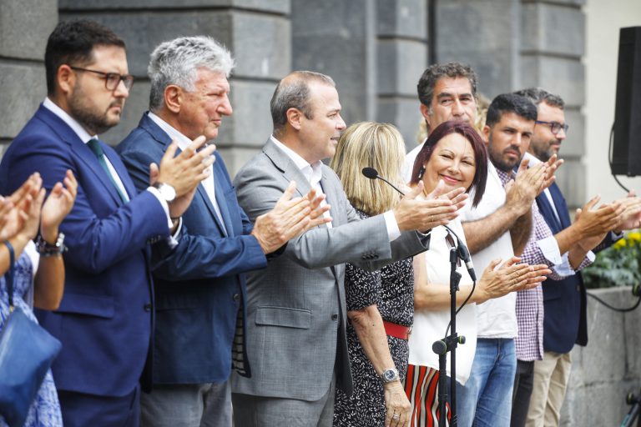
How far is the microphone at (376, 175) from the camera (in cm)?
782.0
